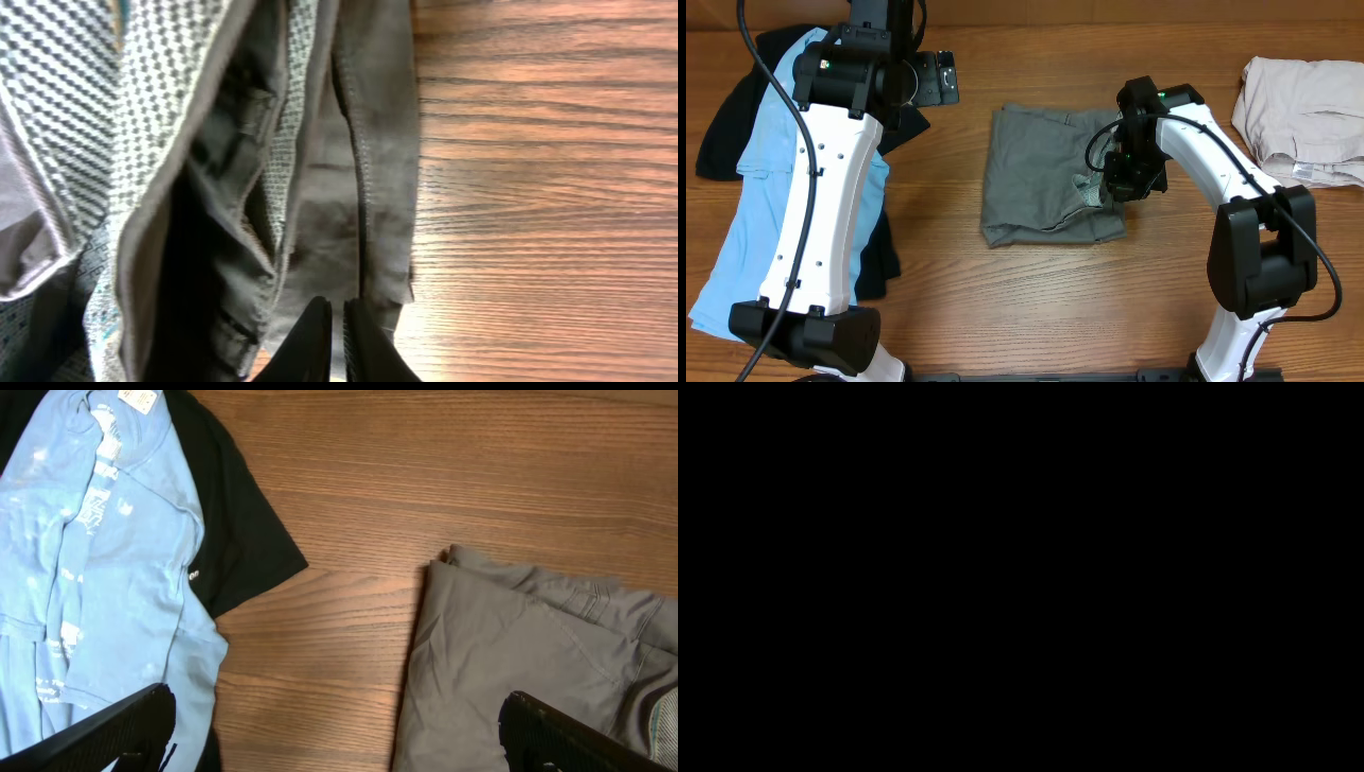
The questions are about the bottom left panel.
The left/right displacement of the light blue shirt near (95, 581) relative to the tool tip is 248 millimeters left.
Compared with the fingertips, the black shirt near (239, 528) sits off to the side by 115 millimeters left.
Ignoring sideways offset, the light blue shirt near (95, 581) is ahead of the fingertips along the tool axis by 239 millimeters.
The approach-axis offset between the TCP and the black shirt near (239, 528) is 306 millimeters.
